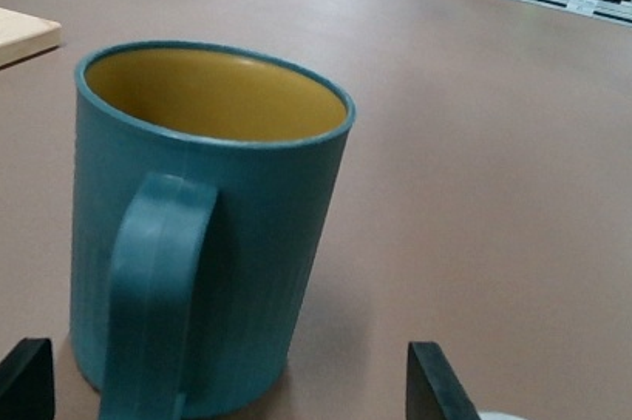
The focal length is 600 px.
**Question:** Is 10 centimeters more than the distance from the fingertips to the mug at pixel (x=212, y=142)? Answer yes or no.
**Answer:** Yes.

